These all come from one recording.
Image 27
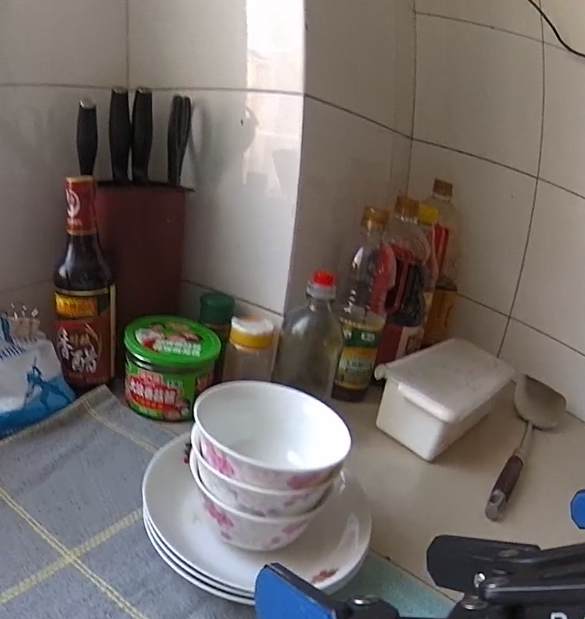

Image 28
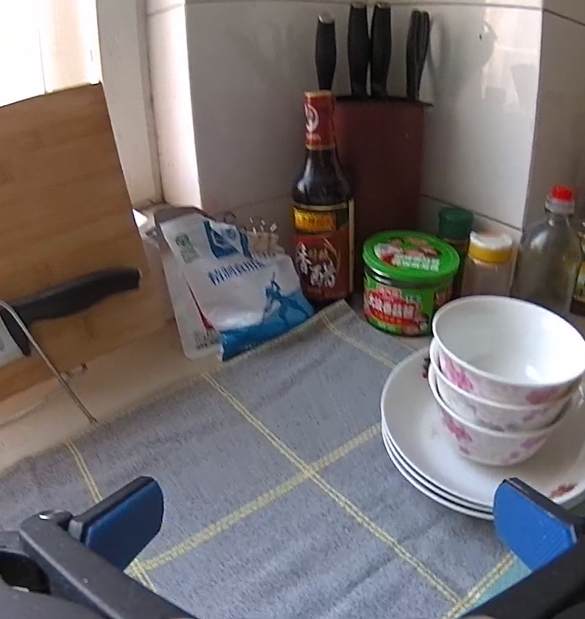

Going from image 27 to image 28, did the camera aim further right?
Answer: No.
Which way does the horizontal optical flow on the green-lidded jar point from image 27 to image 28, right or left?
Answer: Right.
